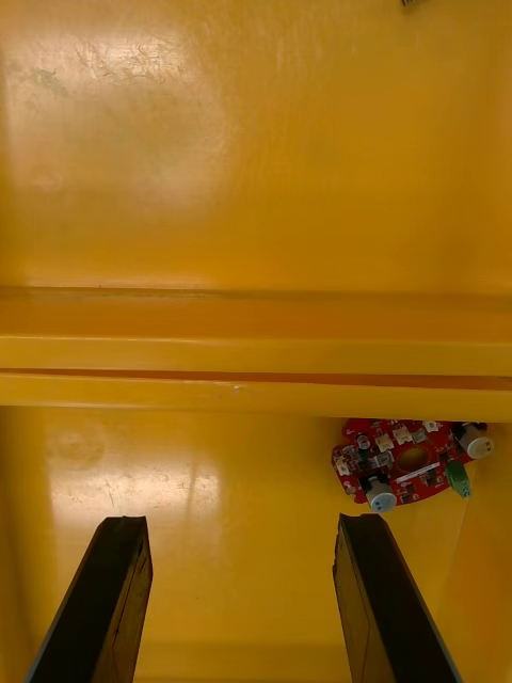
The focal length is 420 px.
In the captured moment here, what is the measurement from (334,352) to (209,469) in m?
0.14

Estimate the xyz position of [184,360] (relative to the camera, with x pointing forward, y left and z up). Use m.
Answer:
(0.172, 0.025, -0.012)

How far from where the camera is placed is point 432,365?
0.17 metres

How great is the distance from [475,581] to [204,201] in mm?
290

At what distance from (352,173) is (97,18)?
0.14 m

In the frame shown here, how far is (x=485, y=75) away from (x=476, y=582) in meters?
0.29

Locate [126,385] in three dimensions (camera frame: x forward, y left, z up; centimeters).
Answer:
(17.6, 5.0, -2.3)

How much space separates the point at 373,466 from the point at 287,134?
0.19m

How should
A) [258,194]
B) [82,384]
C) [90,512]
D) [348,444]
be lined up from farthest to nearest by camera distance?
[90,512]
[348,444]
[258,194]
[82,384]

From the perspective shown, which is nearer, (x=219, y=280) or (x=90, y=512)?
(x=219, y=280)

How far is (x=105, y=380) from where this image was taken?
0.17m

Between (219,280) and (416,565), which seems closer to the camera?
(219,280)

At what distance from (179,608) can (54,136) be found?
0.32m

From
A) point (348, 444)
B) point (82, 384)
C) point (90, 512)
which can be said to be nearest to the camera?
point (82, 384)

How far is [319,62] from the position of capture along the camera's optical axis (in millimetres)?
195

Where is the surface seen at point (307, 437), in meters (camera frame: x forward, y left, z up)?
(0.256, -0.038, -0.065)

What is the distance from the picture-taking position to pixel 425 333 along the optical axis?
178mm

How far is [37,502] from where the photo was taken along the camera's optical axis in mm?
272

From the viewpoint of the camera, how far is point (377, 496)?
24.3 centimetres

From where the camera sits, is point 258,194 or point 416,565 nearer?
point 258,194

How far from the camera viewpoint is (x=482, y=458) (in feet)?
0.84

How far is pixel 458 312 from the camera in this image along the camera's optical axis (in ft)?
0.68

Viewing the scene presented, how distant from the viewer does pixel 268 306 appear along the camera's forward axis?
21.2cm
